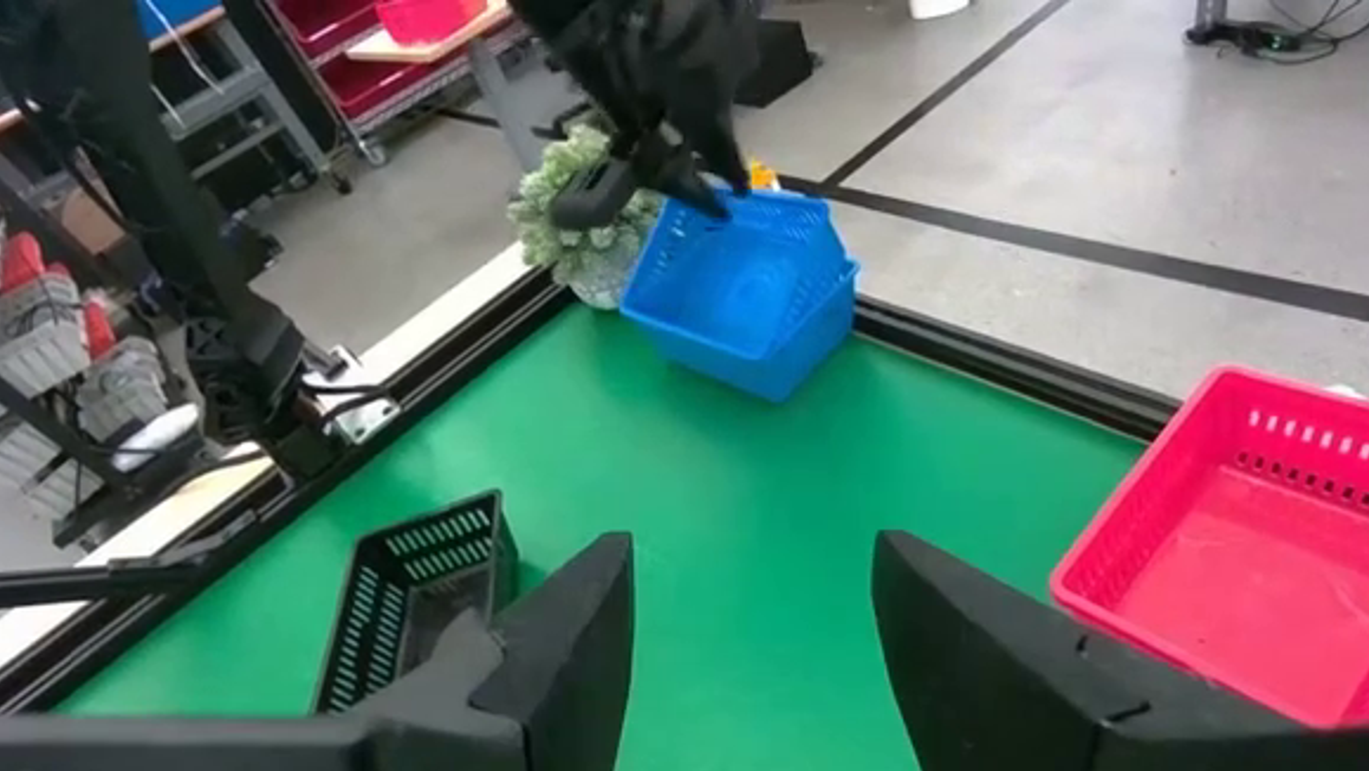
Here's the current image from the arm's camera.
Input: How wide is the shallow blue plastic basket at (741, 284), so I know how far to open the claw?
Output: 170 millimetres.
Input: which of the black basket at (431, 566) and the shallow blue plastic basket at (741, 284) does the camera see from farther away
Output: The shallow blue plastic basket.
